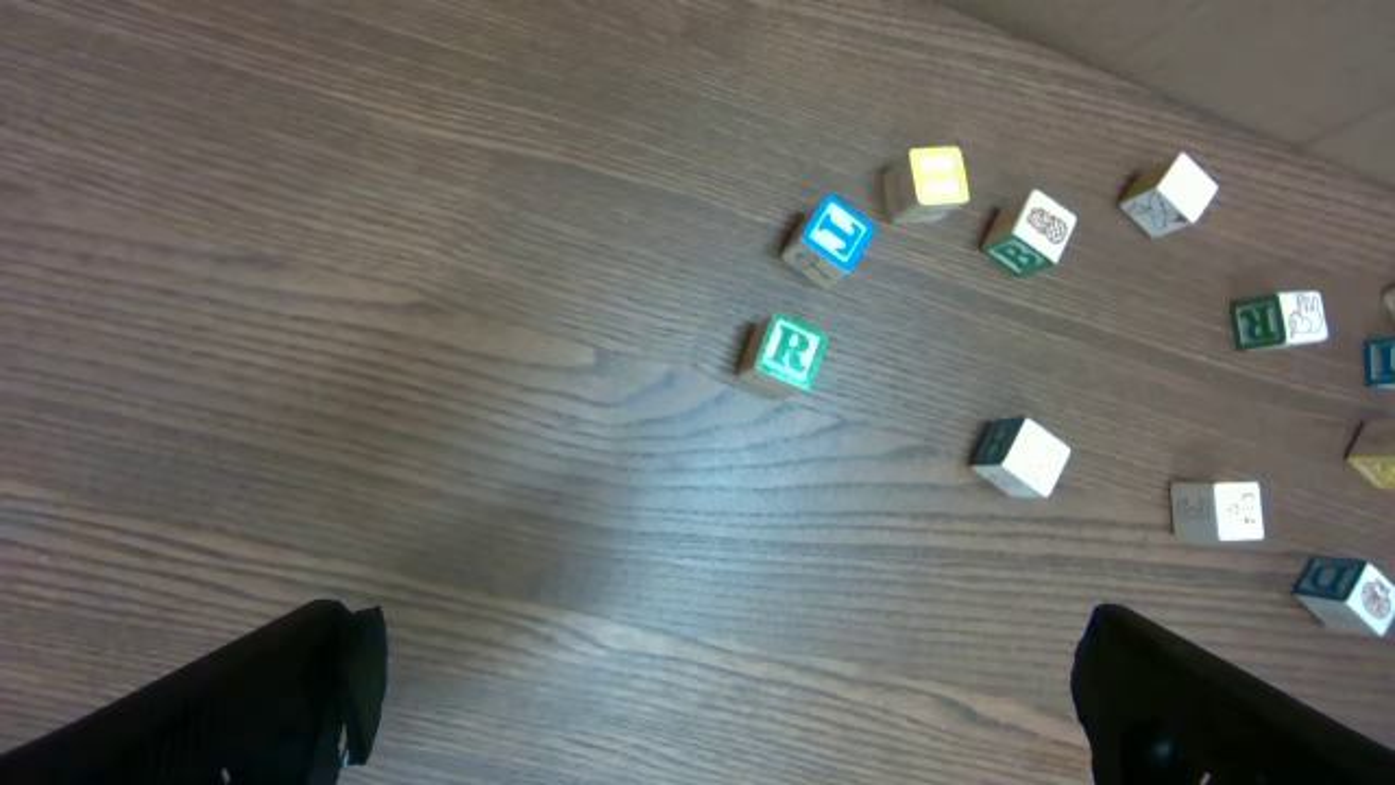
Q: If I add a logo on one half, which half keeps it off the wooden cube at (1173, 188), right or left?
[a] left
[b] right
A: a
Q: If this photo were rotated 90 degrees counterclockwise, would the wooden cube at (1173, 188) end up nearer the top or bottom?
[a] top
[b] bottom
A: a
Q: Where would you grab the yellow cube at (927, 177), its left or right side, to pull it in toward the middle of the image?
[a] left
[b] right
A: a
